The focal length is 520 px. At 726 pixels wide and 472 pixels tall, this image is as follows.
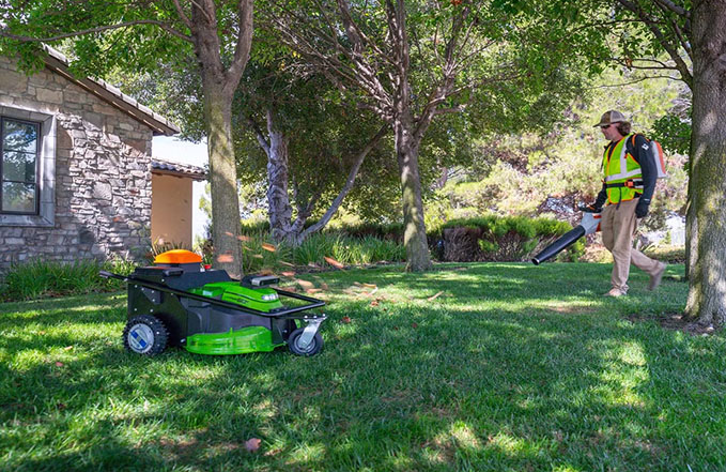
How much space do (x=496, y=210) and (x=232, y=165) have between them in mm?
22820

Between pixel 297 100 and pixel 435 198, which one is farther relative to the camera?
pixel 435 198

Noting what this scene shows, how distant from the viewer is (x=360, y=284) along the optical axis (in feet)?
27.7

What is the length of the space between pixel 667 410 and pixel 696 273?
2.73 m

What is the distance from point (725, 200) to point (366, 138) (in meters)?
12.4

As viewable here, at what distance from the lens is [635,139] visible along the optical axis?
230 inches

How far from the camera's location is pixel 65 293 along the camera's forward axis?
865 centimetres

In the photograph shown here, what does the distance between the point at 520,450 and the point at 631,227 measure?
4.71 metres

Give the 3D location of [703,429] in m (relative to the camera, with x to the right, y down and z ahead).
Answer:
(1.61, 0.92, 2.43)

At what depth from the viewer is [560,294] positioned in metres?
6.64

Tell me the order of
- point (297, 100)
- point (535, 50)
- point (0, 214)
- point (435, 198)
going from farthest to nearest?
point (435, 198) → point (297, 100) → point (0, 214) → point (535, 50)

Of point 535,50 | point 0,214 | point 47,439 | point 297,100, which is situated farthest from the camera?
point 297,100

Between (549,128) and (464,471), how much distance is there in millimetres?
13635

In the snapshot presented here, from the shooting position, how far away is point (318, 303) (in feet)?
12.8

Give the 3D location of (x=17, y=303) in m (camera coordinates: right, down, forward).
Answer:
(-4.69, 0.91, 7.22)

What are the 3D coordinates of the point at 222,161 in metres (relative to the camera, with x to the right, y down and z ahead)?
(-1.63, -0.88, 6.10)

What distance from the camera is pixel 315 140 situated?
53.0 feet

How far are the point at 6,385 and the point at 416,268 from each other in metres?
8.62

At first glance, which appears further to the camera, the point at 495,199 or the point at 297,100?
the point at 495,199

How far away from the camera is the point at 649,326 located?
15.1 ft

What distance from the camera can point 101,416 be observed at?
104 inches

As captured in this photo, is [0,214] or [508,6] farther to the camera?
[0,214]

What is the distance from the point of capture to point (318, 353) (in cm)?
378
